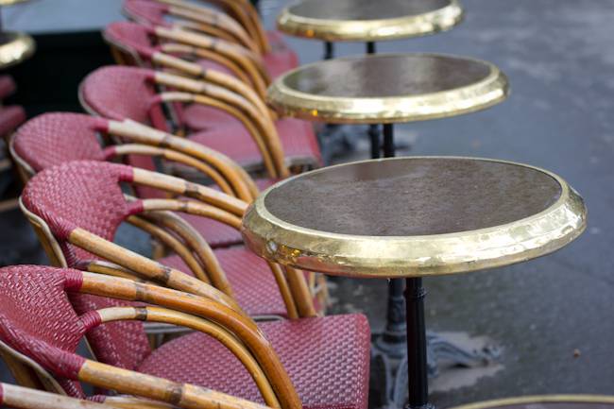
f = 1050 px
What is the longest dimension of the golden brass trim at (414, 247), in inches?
23.2 inches.
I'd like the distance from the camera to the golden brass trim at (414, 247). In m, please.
1.835 metres.
